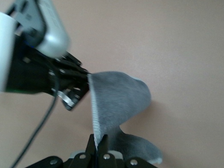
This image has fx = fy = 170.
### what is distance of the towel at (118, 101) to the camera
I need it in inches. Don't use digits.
eight inches

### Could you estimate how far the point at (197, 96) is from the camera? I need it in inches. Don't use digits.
eighteen inches

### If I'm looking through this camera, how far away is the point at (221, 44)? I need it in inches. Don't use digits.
eighteen inches

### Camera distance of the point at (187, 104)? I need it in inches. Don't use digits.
eighteen inches

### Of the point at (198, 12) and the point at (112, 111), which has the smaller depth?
the point at (112, 111)

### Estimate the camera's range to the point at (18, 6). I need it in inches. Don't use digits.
seven inches

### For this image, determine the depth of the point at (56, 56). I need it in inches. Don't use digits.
seven inches

